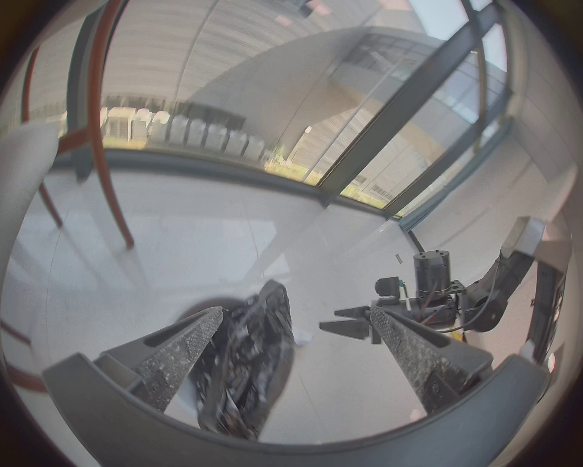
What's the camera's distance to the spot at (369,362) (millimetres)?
597
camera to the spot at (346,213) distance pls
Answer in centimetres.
136.9
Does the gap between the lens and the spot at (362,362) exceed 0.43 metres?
yes
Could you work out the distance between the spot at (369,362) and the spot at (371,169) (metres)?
1.401
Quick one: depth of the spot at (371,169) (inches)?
49.1
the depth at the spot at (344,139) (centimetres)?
92.2
